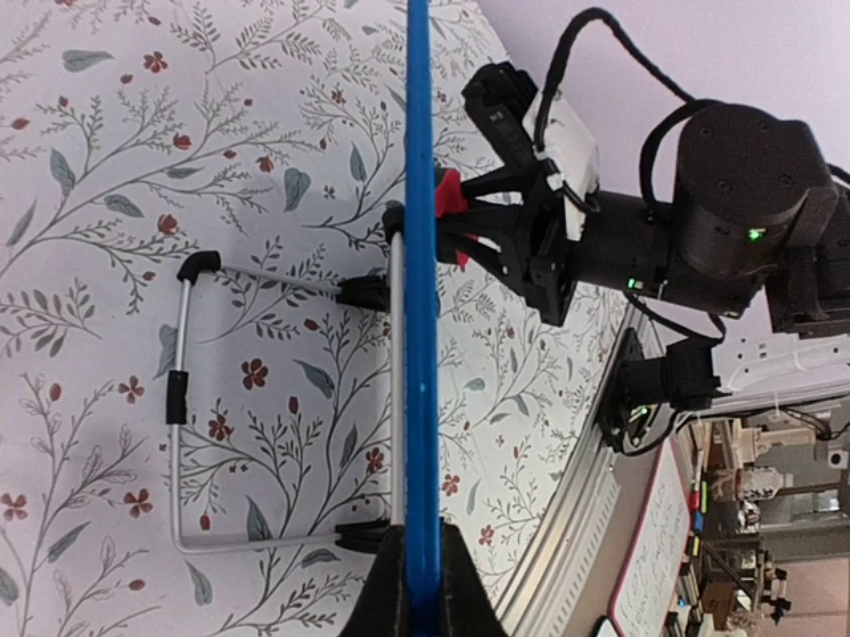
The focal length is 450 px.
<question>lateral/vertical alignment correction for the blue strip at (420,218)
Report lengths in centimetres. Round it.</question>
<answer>0 cm to the left and 7 cm up.</answer>
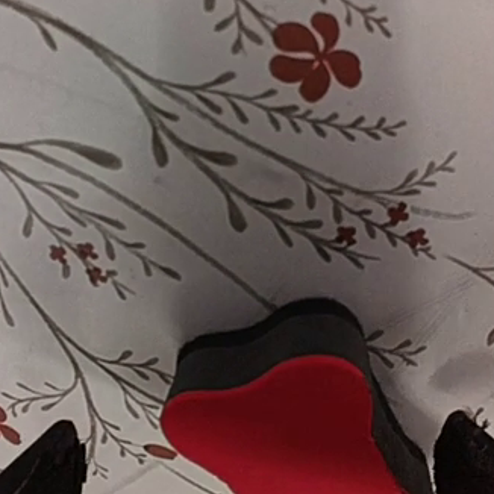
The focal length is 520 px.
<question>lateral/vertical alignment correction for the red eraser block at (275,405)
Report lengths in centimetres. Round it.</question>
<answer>0 cm to the right and 2 cm up.</answer>
